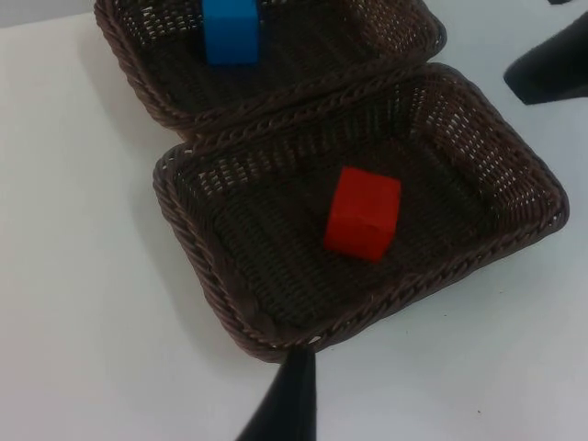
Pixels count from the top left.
To put the red cube at pixel <363, 214> on the opposite side of the blue cube at pixel <231, 31> in the camera's view, should it be moved right or left? Answer: left
If this photo were flipped left-to-right, would the red cube at pixel <363, 214> be to the right or left of the blue cube at pixel <231, 31>? Answer: left
